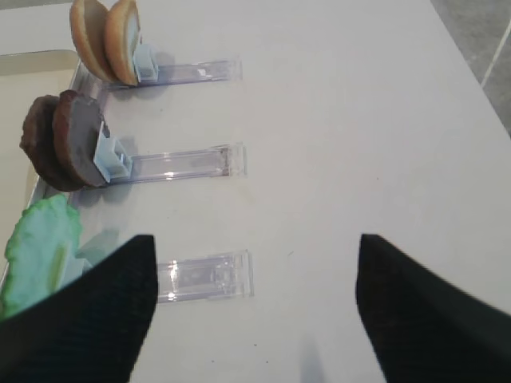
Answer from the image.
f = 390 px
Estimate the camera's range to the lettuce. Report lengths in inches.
The depth of the lettuce is 11.0in.

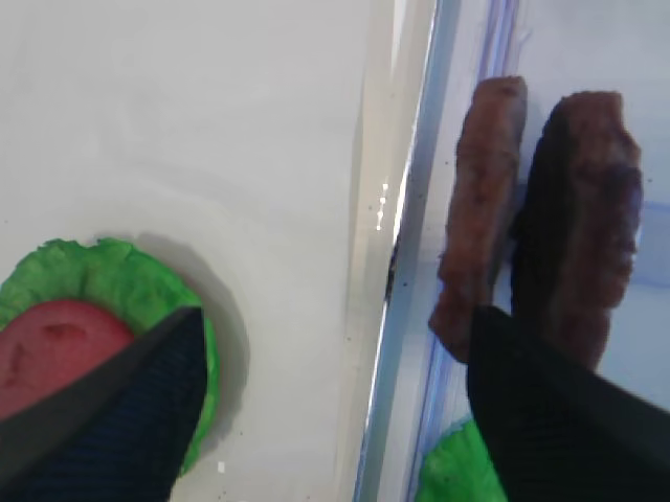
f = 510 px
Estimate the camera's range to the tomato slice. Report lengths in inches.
The depth of the tomato slice is 9.0in.

